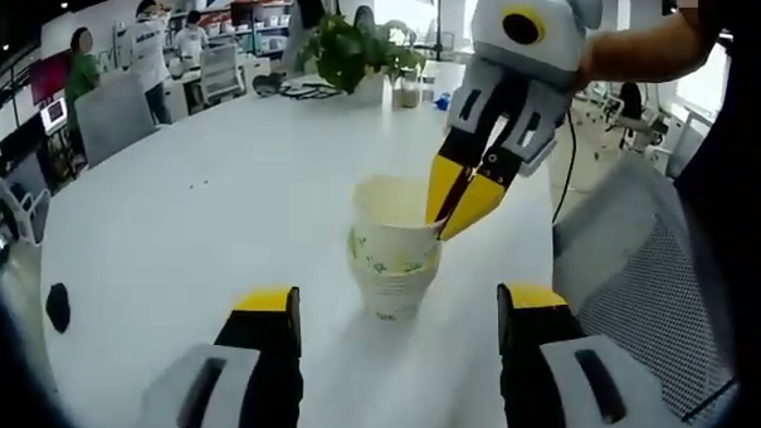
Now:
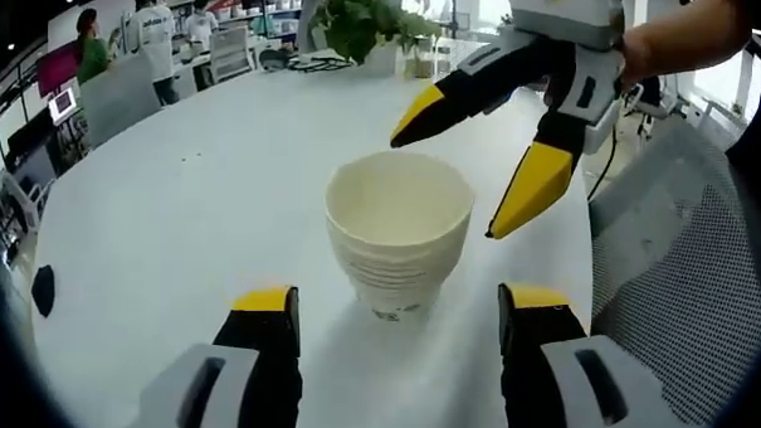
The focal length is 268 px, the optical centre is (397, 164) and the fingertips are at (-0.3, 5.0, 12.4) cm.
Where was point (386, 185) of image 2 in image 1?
[390, 203]
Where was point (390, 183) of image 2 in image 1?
[393, 201]
